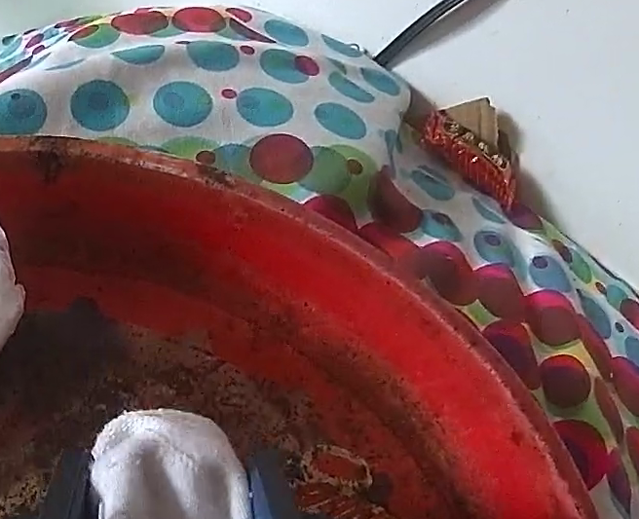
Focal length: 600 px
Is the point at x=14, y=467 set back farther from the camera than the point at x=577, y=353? nope
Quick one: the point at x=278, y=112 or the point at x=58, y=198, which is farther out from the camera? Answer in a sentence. Of the two, the point at x=58, y=198 and the point at x=278, y=112, the farther is the point at x=278, y=112.
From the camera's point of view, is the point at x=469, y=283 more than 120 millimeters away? yep
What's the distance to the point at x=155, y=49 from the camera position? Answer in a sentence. The point at x=155, y=49 has a depth from the camera of 255 millimeters.
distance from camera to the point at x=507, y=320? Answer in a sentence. From where the picture was taken, the point at x=507, y=320 is about 255 millimeters away.
